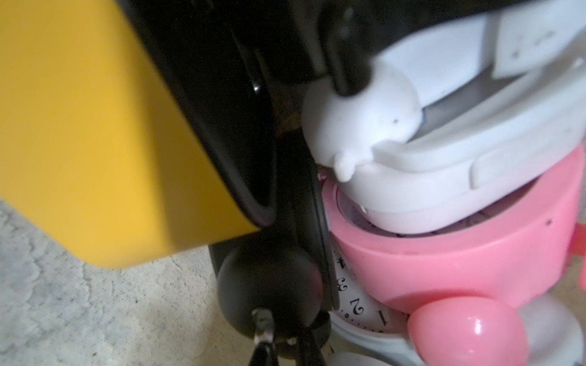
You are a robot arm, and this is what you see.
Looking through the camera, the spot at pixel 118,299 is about 13.1 cm away.
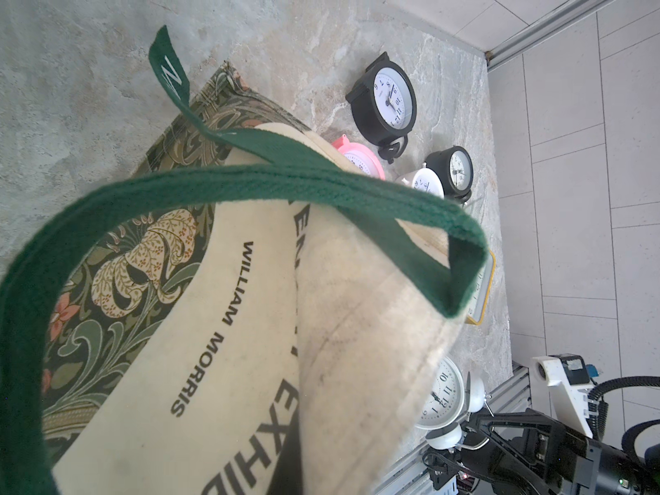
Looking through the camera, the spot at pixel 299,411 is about 6.9 cm away.
